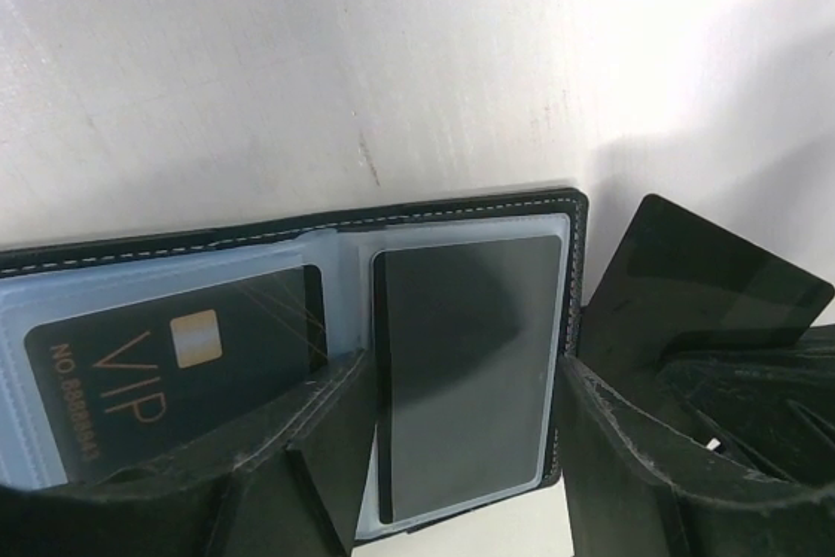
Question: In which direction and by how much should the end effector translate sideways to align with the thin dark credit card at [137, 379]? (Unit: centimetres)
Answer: Left: 6.5 cm.

